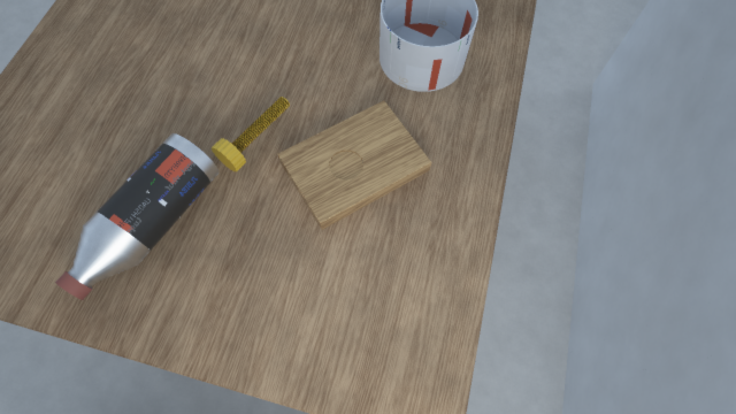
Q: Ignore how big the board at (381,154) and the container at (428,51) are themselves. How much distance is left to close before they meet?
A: 4.3 cm.
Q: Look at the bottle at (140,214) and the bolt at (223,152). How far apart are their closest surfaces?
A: 1.5 cm.
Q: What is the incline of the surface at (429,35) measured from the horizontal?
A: 0 deg.
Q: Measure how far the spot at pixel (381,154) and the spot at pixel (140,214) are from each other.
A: 26.0 cm.
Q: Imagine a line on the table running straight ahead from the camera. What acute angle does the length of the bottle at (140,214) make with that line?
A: 32 deg.
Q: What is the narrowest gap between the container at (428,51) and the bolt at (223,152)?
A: 13.3 cm.
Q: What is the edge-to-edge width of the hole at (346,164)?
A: 3.9 cm.
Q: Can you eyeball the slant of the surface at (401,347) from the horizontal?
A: 0 deg.
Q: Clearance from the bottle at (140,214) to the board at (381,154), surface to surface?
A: 6.7 cm.
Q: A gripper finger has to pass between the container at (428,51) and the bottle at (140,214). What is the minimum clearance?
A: 24.5 cm.
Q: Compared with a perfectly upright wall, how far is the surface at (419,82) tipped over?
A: 1 deg.
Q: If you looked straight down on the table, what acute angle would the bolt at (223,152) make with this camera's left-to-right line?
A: 52 deg.
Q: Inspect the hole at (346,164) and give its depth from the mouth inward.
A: 0.3 cm.
